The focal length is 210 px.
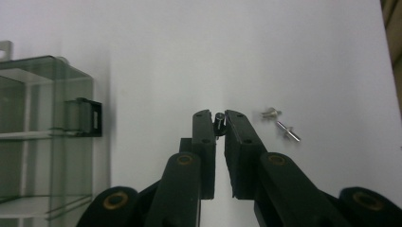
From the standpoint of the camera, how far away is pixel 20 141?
168 mm

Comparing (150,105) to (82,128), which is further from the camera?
(150,105)

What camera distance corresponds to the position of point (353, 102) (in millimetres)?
144

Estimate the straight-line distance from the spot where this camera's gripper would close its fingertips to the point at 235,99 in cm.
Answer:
4.8

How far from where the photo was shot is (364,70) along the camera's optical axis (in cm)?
14.6

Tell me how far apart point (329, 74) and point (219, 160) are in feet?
0.333

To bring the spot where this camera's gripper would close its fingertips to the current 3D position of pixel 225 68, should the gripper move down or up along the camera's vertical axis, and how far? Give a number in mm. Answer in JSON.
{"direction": "up", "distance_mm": 42}

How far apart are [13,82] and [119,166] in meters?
0.110

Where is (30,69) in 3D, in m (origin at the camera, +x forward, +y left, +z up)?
(0.145, 0.121, 0.032)

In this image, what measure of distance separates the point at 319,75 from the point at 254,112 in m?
0.054

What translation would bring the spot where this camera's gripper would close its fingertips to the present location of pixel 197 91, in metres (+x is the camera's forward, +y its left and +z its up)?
(0.047, 0.012, 0.025)

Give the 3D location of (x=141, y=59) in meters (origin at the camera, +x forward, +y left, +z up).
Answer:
(0.170, 0.050, 0.045)

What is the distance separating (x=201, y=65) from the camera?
0.162 meters

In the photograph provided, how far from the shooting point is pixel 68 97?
137 mm

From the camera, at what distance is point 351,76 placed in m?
0.146

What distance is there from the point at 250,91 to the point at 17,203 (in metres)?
0.192

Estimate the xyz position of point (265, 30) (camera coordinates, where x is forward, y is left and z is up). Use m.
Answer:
(0.159, -0.049, 0.064)

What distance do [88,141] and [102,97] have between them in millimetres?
38

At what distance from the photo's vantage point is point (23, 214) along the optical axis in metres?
0.132

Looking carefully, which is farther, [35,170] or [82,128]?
[35,170]

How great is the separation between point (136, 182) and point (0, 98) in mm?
125

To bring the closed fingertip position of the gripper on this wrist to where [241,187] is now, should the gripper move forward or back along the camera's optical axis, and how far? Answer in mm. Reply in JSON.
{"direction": "back", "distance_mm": 43}

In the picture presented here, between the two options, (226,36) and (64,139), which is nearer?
(64,139)

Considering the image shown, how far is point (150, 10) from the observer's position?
174 millimetres

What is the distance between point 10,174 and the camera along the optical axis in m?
0.160
